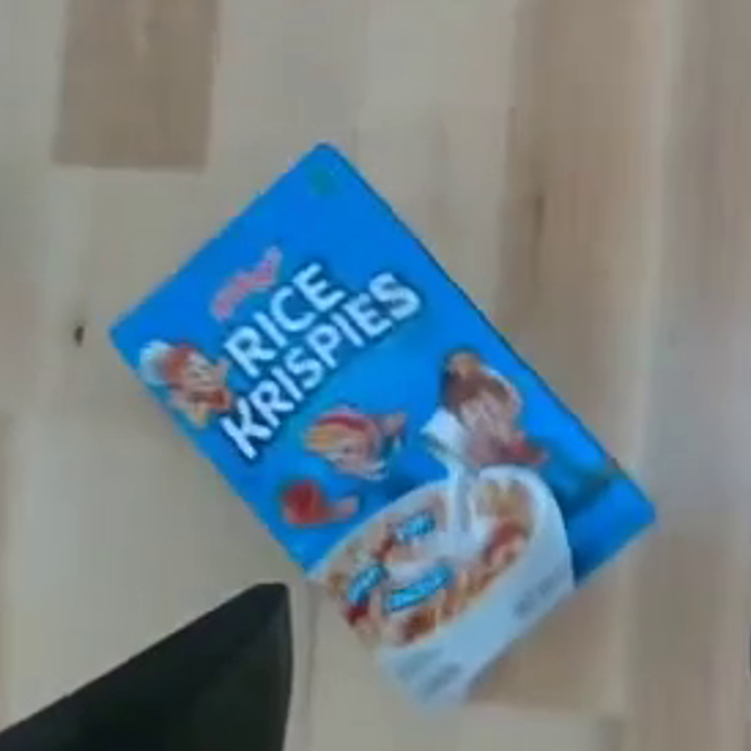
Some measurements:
<question>Can I get the width of the blue cereal box at (439,491)?
[1] 7.1 cm
[2] 15.1 cm
[3] 3.4 cm</question>
<answer>1</answer>
<question>The blue cereal box at (439,491), length end to end?
[1] 6.5 cm
[2] 12.0 cm</question>
<answer>2</answer>
